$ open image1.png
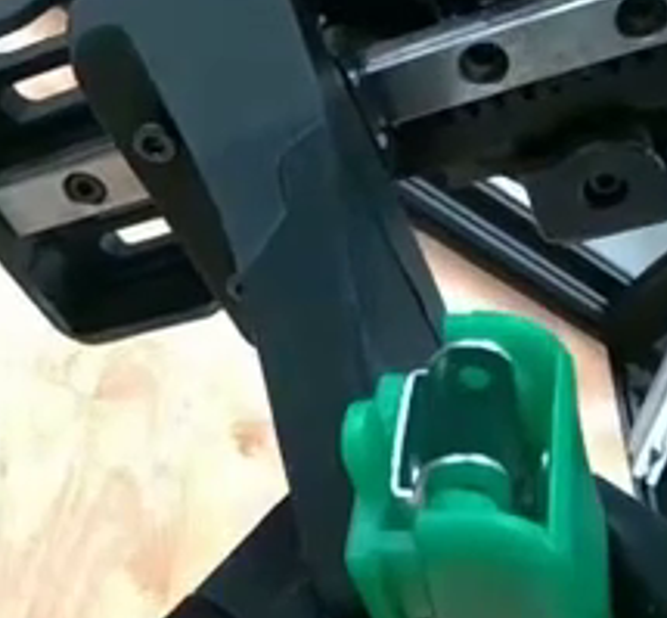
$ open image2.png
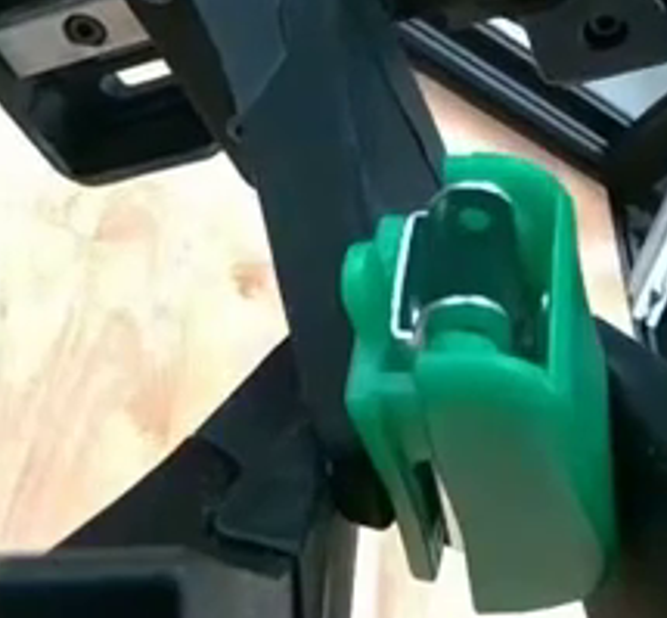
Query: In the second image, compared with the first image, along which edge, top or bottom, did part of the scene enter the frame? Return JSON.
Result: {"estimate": "bottom"}
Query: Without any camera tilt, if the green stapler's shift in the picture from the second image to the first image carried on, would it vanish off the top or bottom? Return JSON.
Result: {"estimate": "bottom"}
